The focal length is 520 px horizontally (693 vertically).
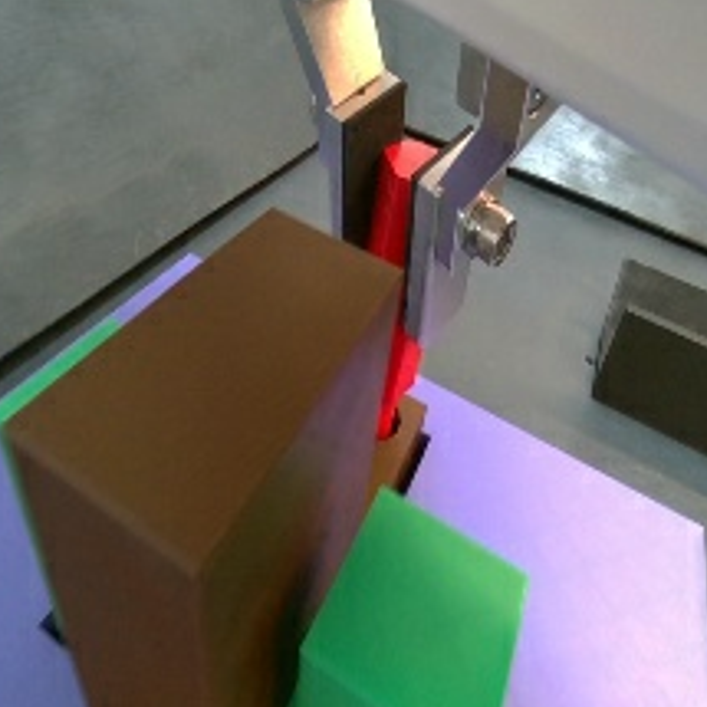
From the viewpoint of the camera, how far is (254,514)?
0.062m

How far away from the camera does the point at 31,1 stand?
0.991ft

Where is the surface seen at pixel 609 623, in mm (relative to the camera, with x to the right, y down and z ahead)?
(77, 60, 149)

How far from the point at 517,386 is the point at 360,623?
24.6cm

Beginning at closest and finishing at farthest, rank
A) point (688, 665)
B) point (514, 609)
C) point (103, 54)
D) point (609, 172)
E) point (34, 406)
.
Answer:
point (34, 406), point (514, 609), point (688, 665), point (103, 54), point (609, 172)

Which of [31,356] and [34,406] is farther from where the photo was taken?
[31,356]

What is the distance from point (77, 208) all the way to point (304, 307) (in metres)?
0.266

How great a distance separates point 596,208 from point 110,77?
1.372 feet

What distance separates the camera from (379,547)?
0.089 meters

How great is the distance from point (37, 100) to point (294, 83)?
0.762 feet

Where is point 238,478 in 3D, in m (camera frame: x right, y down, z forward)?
(-0.014, 0.011, 0.061)

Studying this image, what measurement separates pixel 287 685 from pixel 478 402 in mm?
209

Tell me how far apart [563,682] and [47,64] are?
344 mm

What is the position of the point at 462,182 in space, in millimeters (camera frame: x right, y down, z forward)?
(22, -25, 103)

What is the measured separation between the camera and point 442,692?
0.075m

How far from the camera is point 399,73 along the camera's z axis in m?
0.553

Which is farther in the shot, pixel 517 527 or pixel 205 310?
pixel 517 527

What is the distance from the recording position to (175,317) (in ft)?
0.260

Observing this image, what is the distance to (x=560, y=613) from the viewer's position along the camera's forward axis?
0.491 feet

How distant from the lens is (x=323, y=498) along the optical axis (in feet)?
0.285

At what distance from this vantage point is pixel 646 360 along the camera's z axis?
28.4 cm

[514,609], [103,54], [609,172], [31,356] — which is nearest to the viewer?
[514,609]

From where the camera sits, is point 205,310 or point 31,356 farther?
point 31,356
